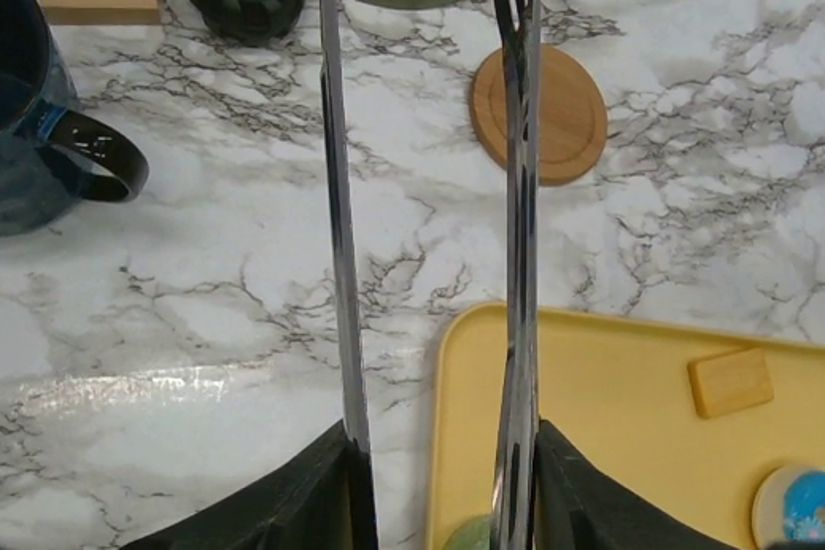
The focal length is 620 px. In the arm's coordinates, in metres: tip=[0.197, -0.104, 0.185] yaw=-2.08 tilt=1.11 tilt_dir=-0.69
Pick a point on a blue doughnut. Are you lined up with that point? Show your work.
Blue doughnut: at (816, 490)
Going straight down, the gripper lands at: (344, 459)
Offset right in the picture ≈ 0.271 m
Offset up in the picture ≈ -0.017 m
Picture right, in the arm's axes = (cos(yaw), sin(yaw)) = (cos(-2.08), sin(-2.08)) = (-0.487, -0.873)
Picture up, in the arm's axes = (-sin(yaw), cos(yaw)) = (0.873, -0.487)
Move = offset right × picture right + offset up × picture up = 0.271 × (-0.487, -0.873) + (-0.017) × (0.873, -0.487) = (-0.147, -0.228) m
Target = tip + move = (0.197, -0.104) + (-0.147, -0.228) = (0.050, -0.332) m
Length of the move = √((-0.147)² + (-0.228)²) = 0.271 m
Lined up (within 0.02 m)? 0.271 ≥ 0.02, so no
